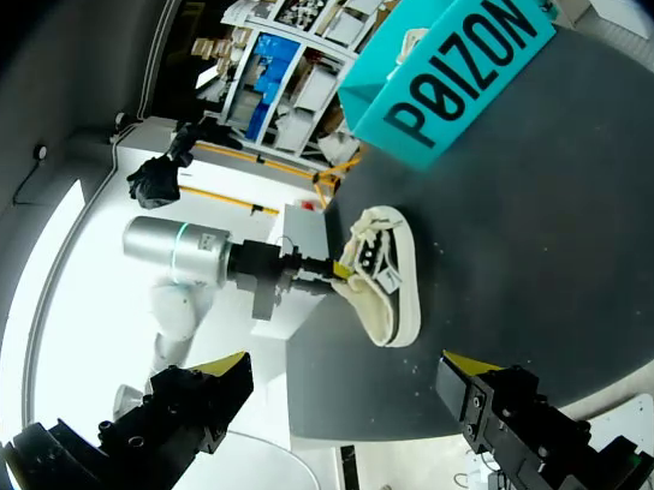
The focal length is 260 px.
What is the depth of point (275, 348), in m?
1.674
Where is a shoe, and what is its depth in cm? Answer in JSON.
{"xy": [381, 288], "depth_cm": 36.7}
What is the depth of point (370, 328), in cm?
38.9
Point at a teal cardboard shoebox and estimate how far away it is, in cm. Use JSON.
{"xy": [391, 118], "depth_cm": 32.8}
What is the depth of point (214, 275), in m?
0.335
